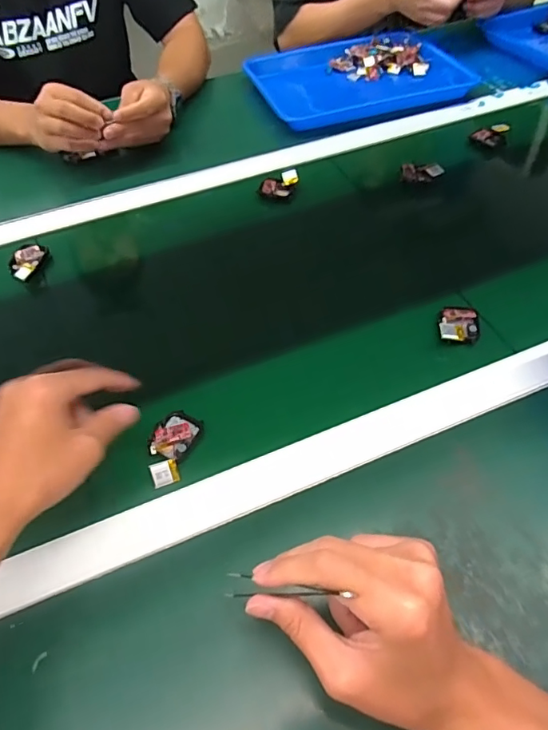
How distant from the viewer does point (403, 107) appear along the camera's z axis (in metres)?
0.812

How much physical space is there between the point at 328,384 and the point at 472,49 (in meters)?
0.755

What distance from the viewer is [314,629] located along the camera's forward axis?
276 mm

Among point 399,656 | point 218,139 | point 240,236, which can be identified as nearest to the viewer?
point 399,656

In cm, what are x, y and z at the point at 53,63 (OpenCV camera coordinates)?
(-38.4, -52.6, 86.8)

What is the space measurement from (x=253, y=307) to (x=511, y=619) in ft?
1.519

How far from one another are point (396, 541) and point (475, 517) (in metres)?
0.119

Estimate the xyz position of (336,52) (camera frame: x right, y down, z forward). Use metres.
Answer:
(0.109, -0.547, 0.875)

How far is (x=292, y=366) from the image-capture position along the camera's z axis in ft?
1.711

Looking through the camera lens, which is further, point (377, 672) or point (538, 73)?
point (538, 73)

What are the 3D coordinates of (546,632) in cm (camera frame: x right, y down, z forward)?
(18.2, 17.9, 33.3)

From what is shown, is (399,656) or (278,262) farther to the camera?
(278,262)

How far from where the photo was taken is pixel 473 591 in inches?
13.81

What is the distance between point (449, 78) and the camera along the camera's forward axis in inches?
32.58

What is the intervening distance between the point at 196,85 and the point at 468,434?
73.1 cm

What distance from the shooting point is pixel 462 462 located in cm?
40.1

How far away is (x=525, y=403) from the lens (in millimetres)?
443

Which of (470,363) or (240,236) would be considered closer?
(470,363)

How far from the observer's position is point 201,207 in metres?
0.665

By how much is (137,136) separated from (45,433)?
1.673ft

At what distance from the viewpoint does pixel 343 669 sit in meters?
0.261

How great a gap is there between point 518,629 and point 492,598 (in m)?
0.023

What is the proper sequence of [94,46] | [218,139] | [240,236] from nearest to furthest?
1. [240,236]
2. [218,139]
3. [94,46]
